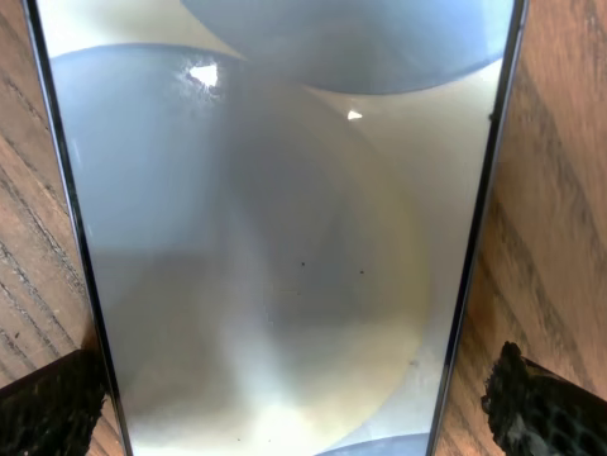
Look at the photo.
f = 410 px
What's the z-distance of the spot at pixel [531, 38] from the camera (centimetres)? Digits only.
7.5
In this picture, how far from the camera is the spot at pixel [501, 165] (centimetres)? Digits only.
8.4
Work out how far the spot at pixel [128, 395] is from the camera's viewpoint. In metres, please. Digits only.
0.098
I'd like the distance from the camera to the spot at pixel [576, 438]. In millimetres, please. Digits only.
69
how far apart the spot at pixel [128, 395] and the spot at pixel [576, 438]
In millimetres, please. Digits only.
94
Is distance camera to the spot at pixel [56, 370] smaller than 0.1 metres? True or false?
True.
